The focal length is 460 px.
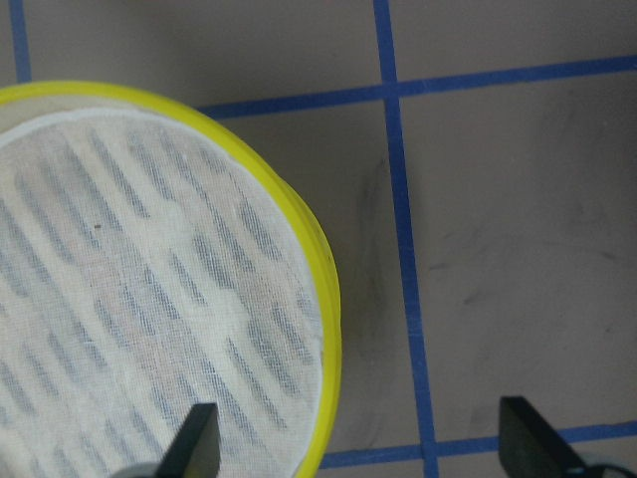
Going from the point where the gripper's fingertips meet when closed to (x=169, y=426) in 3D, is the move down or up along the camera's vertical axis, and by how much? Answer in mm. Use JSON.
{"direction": "down", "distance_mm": 30}

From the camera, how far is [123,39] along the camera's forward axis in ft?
1.00

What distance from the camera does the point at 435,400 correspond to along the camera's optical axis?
0.990ft

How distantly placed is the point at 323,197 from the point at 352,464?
17.7 cm

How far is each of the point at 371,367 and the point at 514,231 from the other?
0.13 meters

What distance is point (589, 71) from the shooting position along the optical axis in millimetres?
298

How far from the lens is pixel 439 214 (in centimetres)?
30.1

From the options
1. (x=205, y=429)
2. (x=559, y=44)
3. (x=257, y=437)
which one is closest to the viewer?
(x=205, y=429)

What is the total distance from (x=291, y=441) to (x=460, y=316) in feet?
0.47

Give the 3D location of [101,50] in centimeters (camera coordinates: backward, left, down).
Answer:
(-30.4, 14.8, -12.3)

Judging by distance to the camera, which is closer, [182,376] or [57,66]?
[182,376]

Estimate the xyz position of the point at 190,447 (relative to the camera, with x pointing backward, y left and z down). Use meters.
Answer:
(-0.117, 0.034, 0.054)

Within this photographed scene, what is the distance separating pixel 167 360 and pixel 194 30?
213 millimetres

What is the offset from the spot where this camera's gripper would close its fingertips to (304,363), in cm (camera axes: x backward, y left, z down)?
(-5.4, 2.0, -0.1)

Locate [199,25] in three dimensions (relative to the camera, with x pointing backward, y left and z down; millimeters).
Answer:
(-303, 82, -139)

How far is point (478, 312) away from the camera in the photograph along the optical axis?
0.986 ft

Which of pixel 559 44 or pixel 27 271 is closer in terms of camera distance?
pixel 27 271

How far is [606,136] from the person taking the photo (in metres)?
0.30

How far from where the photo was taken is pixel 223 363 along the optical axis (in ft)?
0.71

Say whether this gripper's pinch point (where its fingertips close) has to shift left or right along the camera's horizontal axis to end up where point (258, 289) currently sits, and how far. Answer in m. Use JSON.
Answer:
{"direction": "left", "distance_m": 0.042}

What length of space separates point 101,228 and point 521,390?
0.27 meters

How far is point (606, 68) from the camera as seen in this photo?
0.30 metres

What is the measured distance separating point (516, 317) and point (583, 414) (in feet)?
0.26

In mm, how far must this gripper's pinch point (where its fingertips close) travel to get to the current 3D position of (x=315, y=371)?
56

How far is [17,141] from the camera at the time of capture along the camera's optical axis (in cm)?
21.2

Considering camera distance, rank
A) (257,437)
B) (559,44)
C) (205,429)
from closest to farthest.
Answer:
(205,429) → (257,437) → (559,44)

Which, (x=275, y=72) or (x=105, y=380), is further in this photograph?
(x=275, y=72)
